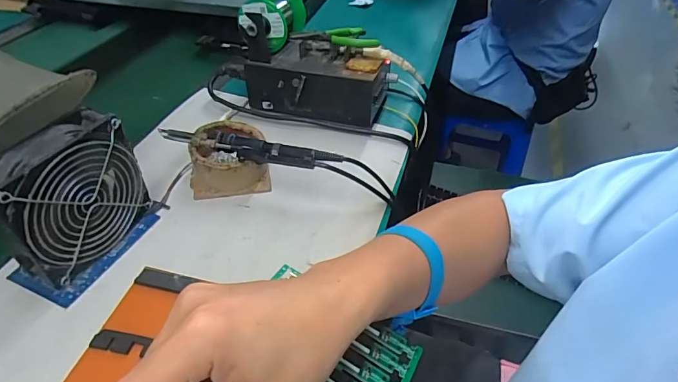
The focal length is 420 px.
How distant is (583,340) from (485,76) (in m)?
0.876

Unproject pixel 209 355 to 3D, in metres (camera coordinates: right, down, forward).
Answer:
(-0.058, 0.074, 0.189)

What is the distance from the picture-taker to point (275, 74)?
1.806 feet

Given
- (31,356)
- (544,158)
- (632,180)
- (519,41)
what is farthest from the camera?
(544,158)

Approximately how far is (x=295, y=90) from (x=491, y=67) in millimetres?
679

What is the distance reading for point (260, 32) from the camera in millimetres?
532

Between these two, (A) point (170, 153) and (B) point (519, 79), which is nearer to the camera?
(A) point (170, 153)

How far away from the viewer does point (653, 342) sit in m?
0.254

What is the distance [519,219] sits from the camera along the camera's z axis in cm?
34.8

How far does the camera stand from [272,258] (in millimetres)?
416

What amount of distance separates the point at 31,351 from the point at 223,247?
0.174 metres

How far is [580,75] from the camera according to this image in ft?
3.476

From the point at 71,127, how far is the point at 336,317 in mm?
294

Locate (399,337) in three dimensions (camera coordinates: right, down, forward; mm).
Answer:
(44, 107, 306)

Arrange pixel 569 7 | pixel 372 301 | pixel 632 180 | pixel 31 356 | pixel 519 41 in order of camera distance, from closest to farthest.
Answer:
1. pixel 372 301
2. pixel 632 180
3. pixel 31 356
4. pixel 569 7
5. pixel 519 41

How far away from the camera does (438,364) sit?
531 millimetres

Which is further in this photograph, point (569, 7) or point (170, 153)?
point (569, 7)

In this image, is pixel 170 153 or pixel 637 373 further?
pixel 170 153

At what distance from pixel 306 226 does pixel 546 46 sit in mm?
830

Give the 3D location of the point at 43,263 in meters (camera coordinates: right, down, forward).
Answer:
(-0.248, 0.061, 0.354)

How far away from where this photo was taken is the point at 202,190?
1.545ft

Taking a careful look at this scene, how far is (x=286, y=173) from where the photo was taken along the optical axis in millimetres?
495

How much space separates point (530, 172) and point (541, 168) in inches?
2.01
